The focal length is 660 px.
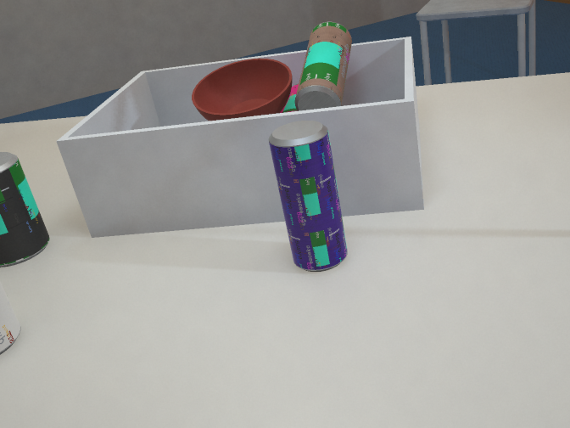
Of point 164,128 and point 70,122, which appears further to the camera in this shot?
point 70,122

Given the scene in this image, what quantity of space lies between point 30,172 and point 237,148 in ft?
1.518

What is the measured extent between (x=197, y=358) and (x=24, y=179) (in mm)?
332

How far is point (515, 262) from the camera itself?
0.570m

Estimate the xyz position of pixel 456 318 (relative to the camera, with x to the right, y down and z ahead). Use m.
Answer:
(0.137, 0.084, 0.517)

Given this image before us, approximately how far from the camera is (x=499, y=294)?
53.5 centimetres

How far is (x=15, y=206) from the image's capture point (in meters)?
0.722

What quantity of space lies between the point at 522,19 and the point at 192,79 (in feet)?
6.240

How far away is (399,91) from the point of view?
885 millimetres

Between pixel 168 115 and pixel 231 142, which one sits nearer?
pixel 231 142

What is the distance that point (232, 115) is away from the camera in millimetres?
738

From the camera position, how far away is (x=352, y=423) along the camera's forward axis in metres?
0.441

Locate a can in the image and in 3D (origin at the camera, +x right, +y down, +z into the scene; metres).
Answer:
[309,194], at (0.021, -0.017, 0.575)

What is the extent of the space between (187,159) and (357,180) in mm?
181

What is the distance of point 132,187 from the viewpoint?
72.9cm

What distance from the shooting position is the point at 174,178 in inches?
28.17

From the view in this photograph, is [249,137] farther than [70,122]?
No

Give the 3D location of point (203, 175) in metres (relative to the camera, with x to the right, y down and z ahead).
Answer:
(-0.086, -0.041, 0.708)

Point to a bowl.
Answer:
(243, 90)
